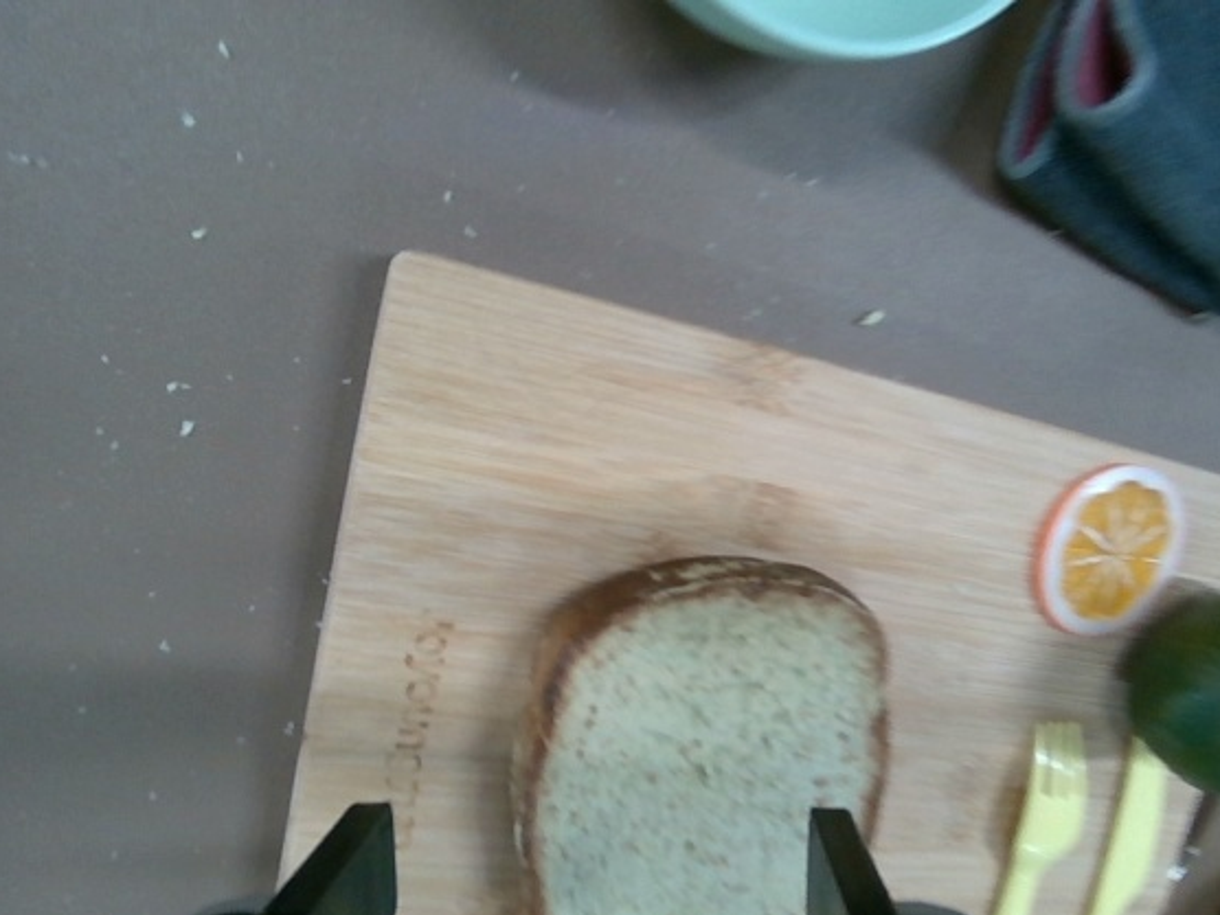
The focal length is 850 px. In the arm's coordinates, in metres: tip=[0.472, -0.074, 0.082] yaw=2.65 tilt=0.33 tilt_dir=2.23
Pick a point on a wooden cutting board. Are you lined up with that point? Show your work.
Wooden cutting board: at (593, 418)
Spot straight below the gripper: (552, 712)
Gap right in the image ≈ 0.017 m
Gap up in the image ≈ 0.072 m
Image right, in the arm's axes = (cos(yaw), sin(yaw)) = (cos(2.65), sin(2.65)) = (-0.882, 0.472)
Image up, in the arm's axes = (-sin(yaw), cos(yaw)) = (-0.472, -0.882)
Move = gap right × image right + gap up × image up = 0.017 × (-0.882, 0.472) + 0.072 × (-0.472, -0.882) = (-0.049, -0.055) m
Target = tip + move = (0.472, -0.074) + (-0.049, -0.055) = (0.423, -0.129) m
Distance to move = √((-0.049)² + (-0.055)²) = 0.074 m
Lined up (within 0.02 m)? 0.074 ≥ 0.02, so no
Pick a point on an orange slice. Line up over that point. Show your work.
Orange slice: at (1109, 547)
Spot straight below the gripper: (552, 712)
Gap right in the image ≈ 0.185 m
Gap up in the image ≈ 0.023 m
Image right, in the arm's axes = (cos(yaw), sin(yaw)) = (cos(2.65), sin(2.65)) = (-0.882, 0.472)
Image up, in the arm's axes = (-sin(yaw), cos(yaw)) = (-0.472, -0.882)
Move = gap right × image right + gap up × image up = 0.185 × (-0.882, 0.472) + 0.023 × (-0.472, -0.882) = (-0.174, 0.067) m
Target = tip + move = (0.472, -0.074) + (-0.174, 0.067) = (0.298, -0.007) m
Distance to move = √((-0.174)² + 0.067²) = 0.186 m
Lined up before the move (within 0.02 m)? 0.186 ≥ 0.02, so no
